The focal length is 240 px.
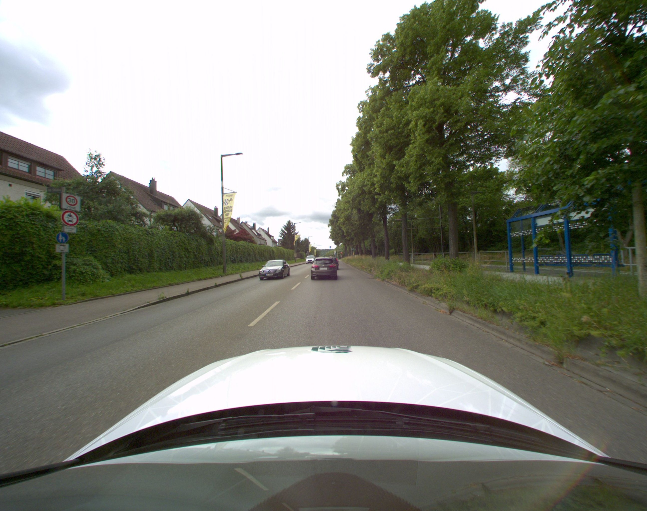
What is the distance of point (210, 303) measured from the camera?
9.01 metres

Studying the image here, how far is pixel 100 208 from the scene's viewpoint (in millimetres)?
13606

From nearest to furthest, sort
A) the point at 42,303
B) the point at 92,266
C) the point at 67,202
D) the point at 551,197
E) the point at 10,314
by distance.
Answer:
the point at 551,197
the point at 10,314
the point at 42,303
the point at 67,202
the point at 92,266

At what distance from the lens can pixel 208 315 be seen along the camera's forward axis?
7031 millimetres

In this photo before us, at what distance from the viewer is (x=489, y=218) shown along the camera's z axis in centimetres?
3004

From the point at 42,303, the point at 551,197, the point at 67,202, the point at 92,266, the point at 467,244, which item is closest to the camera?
the point at 551,197

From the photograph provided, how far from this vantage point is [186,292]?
458 inches

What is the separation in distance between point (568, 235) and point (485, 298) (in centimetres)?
501

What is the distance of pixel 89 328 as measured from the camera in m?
6.18

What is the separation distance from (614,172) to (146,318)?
10.4m

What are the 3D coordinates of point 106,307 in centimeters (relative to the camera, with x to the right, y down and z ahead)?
(-779, 185, 853)

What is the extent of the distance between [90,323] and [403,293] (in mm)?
10029

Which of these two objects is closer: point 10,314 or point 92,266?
point 10,314

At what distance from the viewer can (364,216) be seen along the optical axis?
2862 cm

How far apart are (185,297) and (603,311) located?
12.8 meters

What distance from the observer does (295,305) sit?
25.2 feet

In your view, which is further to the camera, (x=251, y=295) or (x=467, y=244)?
(x=467, y=244)

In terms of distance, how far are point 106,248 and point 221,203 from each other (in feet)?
35.0

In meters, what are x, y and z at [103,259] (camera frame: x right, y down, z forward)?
(-11.39, 0.26, 12.27)

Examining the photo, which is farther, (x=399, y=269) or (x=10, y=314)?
(x=399, y=269)

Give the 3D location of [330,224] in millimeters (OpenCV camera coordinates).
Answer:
(509, -6176, 51656)

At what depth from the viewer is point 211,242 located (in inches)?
914

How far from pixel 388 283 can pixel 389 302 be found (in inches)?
220
